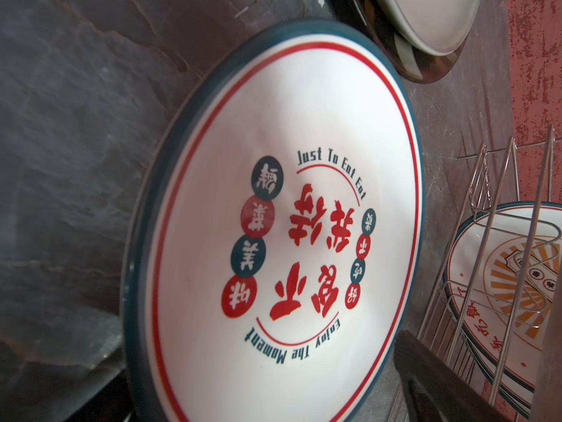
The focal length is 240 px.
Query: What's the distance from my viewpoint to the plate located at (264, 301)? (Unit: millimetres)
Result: 118 millimetres
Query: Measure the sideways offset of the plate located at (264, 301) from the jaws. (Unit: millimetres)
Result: left 9 millimetres
